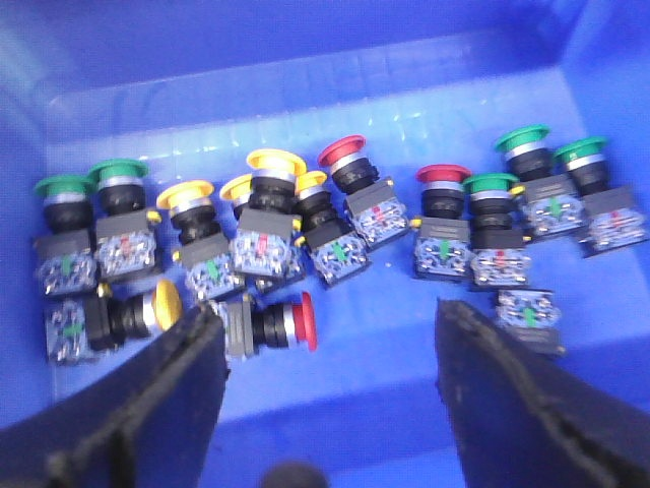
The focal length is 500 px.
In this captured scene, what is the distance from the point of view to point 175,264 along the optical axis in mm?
338

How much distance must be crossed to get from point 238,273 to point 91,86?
19.7cm

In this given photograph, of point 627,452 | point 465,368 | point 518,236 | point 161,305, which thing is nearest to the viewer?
point 627,452

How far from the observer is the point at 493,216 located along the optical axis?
1.078 feet

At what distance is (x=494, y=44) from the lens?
0.404 m

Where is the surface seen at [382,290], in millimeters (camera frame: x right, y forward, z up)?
(39, 346, -48)

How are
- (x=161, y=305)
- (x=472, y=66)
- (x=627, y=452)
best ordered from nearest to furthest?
(x=627, y=452), (x=161, y=305), (x=472, y=66)

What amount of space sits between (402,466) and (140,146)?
28.3 cm

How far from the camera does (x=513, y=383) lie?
8.1 cm

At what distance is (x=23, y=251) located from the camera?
0.310 metres

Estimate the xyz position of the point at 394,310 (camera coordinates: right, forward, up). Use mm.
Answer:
(47, 341, -61)

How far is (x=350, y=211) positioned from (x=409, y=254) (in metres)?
0.055

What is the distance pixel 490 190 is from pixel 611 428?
0.282 metres

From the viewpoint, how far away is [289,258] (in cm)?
29.7

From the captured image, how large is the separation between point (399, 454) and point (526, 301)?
4.90 inches

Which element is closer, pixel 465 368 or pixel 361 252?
pixel 465 368

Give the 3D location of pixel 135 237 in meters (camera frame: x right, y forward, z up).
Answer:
(-0.121, 0.319, -0.010)

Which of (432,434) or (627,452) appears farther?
(432,434)

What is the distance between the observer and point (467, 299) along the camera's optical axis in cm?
34.2

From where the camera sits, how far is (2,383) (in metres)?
0.266

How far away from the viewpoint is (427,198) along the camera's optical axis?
13.36 inches

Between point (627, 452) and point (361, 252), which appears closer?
point (627, 452)

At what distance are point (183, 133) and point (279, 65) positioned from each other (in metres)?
0.093
